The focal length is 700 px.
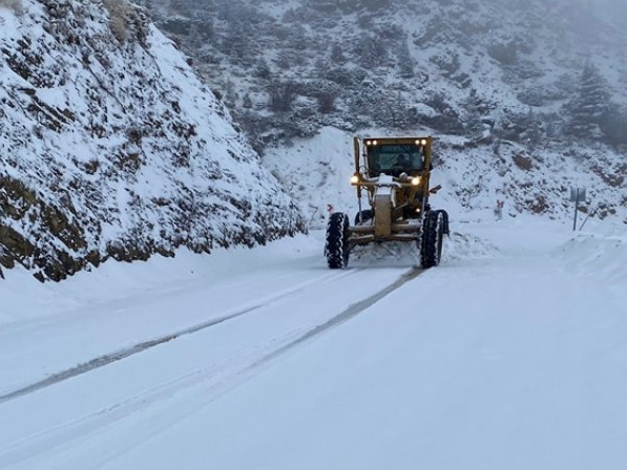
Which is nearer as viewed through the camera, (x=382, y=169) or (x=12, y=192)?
(x=12, y=192)

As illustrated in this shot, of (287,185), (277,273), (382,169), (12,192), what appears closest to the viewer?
(12,192)

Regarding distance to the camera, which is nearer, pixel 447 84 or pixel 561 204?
pixel 561 204

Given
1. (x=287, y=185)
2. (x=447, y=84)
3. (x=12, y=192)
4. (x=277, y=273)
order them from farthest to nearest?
1. (x=447, y=84)
2. (x=287, y=185)
3. (x=277, y=273)
4. (x=12, y=192)

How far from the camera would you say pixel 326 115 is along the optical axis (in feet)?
147

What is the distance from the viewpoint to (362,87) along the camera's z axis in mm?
48368

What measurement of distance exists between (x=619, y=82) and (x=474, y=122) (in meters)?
19.7

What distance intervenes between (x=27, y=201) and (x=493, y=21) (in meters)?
61.2

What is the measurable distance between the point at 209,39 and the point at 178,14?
4.84 metres

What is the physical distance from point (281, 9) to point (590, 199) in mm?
32362

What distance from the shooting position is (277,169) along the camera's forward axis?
1602 inches

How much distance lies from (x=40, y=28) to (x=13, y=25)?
73 centimetres

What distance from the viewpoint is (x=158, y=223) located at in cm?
1425

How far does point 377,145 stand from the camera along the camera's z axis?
58.9 feet

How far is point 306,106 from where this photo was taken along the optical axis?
147 ft

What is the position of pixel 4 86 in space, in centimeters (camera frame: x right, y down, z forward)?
(-540, -261, 1238)

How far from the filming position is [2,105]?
1202cm

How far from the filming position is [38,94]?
43.1ft

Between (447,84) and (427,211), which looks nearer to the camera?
(427,211)

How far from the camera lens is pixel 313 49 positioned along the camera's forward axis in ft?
176

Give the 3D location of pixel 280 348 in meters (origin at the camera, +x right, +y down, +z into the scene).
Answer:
(-0.30, 1.08, 6.69)

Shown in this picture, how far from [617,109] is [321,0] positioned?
28632 millimetres

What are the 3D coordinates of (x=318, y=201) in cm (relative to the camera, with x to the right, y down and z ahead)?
(32, -187, 3905)
